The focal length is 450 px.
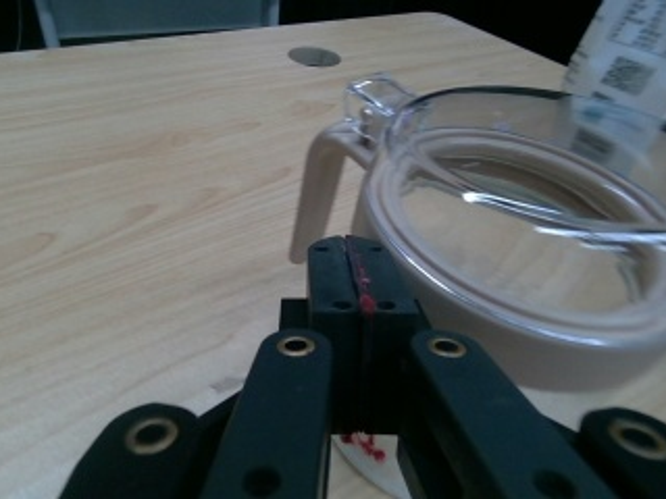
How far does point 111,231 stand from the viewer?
0.21m

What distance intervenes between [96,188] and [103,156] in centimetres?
3.1

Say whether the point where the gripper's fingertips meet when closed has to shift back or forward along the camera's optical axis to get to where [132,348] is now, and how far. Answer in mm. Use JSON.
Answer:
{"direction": "forward", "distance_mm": 56}

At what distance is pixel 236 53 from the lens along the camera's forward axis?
401mm

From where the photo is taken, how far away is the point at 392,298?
0.09m

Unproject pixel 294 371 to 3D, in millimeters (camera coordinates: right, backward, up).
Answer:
(-6, -66, -18)

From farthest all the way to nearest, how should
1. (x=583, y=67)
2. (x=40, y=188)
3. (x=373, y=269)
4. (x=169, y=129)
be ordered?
(x=169, y=129) → (x=583, y=67) → (x=40, y=188) → (x=373, y=269)

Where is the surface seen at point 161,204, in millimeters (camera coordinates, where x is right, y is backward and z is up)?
(-91, -234, 24)

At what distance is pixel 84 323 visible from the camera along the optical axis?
0.17 m

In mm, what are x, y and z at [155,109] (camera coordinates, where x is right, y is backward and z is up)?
(-125, -307, 98)

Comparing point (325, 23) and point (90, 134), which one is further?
point (325, 23)

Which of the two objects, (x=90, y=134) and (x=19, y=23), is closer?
(x=90, y=134)

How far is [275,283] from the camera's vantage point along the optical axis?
20.6 cm

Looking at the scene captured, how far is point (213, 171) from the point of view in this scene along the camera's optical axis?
0.26 meters

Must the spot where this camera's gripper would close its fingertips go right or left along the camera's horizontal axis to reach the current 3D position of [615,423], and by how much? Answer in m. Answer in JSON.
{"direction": "right", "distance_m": 0.035}

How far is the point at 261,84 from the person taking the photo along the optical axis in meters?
0.36

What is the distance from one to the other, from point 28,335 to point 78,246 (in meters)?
0.05

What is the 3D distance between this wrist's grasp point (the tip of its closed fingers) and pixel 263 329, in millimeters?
83

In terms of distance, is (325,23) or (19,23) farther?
(19,23)

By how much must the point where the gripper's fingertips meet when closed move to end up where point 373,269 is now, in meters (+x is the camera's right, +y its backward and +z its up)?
(0.007, 0.019, 0.004)

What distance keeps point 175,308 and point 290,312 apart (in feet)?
0.37

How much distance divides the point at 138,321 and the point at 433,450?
14.6 centimetres

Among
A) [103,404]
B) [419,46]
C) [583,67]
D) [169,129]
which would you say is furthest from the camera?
[419,46]

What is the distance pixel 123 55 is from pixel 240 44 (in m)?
0.11

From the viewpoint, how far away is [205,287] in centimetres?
19.8

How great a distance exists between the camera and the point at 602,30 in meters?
0.26
